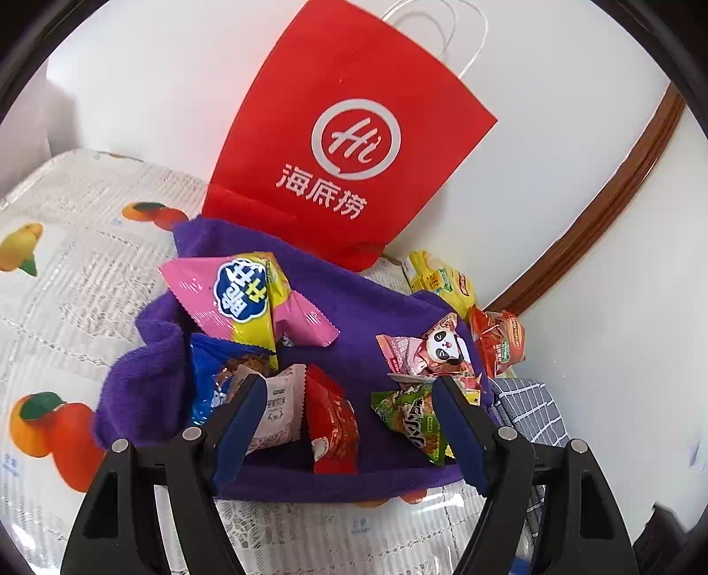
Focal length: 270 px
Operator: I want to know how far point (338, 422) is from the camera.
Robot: 6.5 in
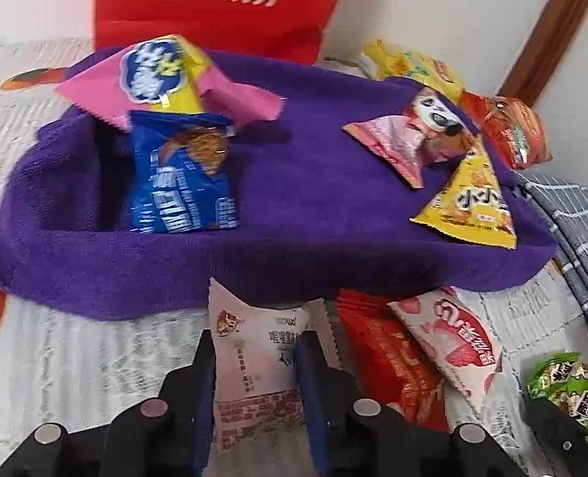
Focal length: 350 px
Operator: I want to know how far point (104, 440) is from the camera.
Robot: 2.3 in
